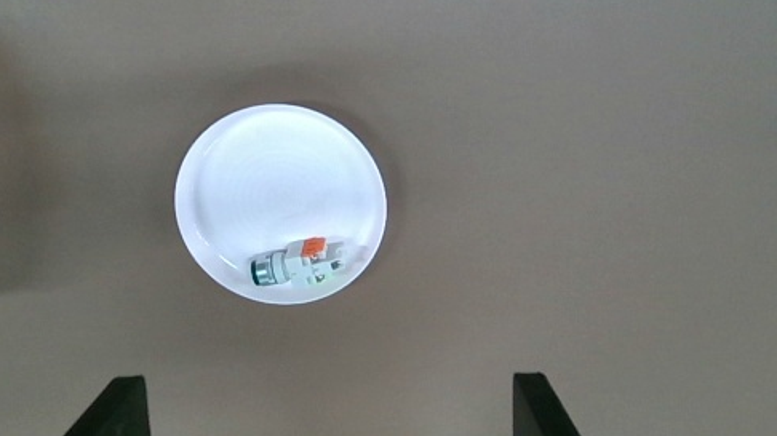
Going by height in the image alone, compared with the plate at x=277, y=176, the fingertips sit lower.
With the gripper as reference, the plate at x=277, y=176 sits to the left.
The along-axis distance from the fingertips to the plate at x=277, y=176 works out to 0.383 m.
